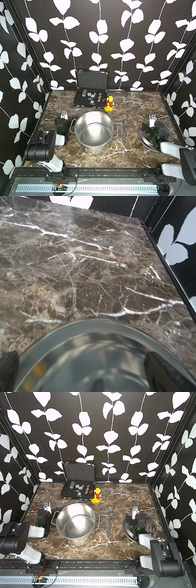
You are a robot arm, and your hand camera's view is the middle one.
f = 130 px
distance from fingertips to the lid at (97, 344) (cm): 8.6
